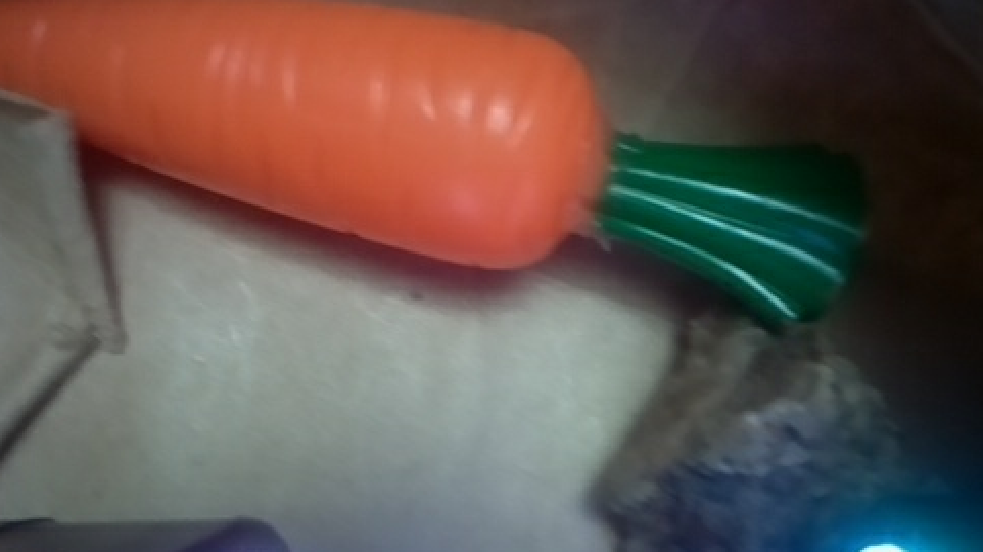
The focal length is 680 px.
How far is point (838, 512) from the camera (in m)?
0.074
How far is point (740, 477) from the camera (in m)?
0.073
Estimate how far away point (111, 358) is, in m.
0.084
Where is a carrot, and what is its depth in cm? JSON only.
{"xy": [440, 135], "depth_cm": 7.1}
